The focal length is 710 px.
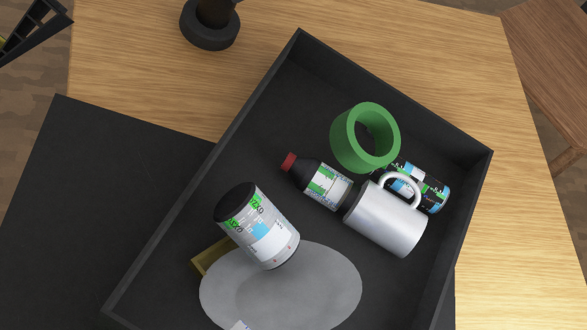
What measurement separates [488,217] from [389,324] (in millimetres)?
309

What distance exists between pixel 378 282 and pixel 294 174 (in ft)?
0.692

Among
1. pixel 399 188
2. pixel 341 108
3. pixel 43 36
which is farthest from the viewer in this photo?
pixel 341 108

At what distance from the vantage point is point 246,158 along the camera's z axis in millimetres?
1121

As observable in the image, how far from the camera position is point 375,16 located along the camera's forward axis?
4.636 ft

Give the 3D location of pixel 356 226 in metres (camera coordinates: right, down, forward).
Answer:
(0.096, 0.095, 1.085)

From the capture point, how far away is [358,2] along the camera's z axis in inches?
55.72

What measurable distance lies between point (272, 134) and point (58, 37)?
3.274 feet

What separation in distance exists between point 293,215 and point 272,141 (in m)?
0.135

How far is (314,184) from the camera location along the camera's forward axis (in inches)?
42.73

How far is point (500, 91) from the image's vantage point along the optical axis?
143.3 centimetres

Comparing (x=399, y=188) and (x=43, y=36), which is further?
(x=399, y=188)

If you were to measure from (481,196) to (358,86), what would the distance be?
29.7 centimetres

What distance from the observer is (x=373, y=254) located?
1.113 meters

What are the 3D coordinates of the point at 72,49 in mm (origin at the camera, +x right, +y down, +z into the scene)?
(-348, -182, 1114)

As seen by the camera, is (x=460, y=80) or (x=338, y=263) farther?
(x=460, y=80)

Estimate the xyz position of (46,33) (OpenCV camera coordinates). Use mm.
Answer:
(-272, -144, 777)

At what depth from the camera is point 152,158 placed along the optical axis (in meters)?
1.063

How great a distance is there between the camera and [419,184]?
45.50 inches

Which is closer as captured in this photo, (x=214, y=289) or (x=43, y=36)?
(x=43, y=36)

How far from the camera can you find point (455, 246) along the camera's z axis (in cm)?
109.6

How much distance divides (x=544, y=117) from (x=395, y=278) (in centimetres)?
156.9

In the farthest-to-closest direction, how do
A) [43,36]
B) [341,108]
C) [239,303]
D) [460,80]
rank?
[460,80], [341,108], [239,303], [43,36]
